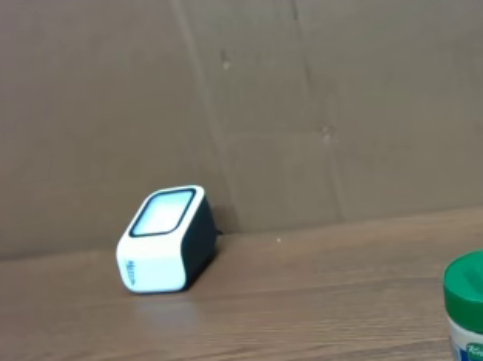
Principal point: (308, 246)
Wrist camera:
- Using the camera axes x right, y up, z backward, what are the x, y, z coordinates of the white box-shaped barcode scanner in centimeters?
= (-16.0, 0.0, -56.7)
